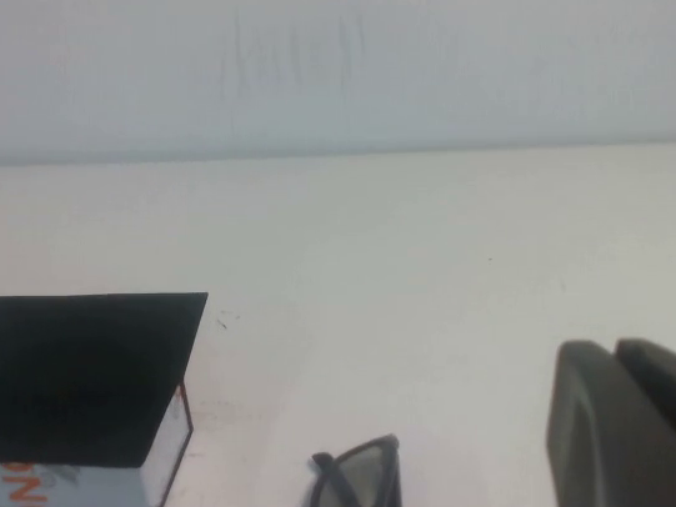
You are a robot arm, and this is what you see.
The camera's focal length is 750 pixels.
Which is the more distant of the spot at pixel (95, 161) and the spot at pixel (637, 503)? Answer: The spot at pixel (95, 161).
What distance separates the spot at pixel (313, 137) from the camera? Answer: 72.5 cm.
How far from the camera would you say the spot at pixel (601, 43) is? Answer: 66.5 cm.
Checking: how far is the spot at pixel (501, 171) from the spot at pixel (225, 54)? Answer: 27.7 cm.
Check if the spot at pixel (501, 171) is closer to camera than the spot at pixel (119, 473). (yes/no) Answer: No.
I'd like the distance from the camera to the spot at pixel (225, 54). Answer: 67.9 cm.
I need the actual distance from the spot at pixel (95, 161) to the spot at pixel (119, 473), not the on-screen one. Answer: 46.8 cm.
